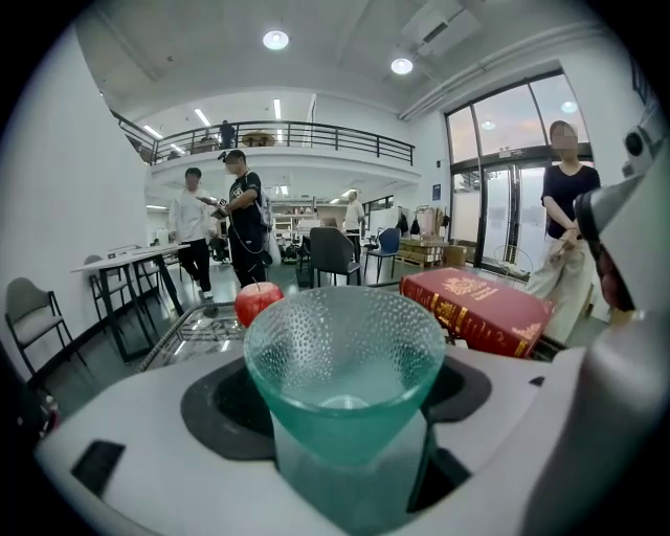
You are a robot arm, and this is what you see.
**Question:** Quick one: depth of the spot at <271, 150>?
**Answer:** Looks like 116.4 in.

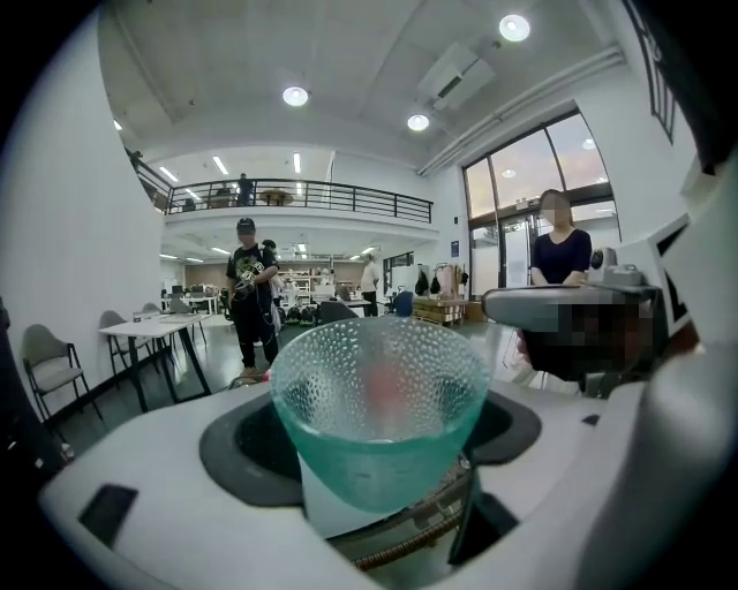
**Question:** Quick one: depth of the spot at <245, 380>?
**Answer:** Looks like 20.2 in.

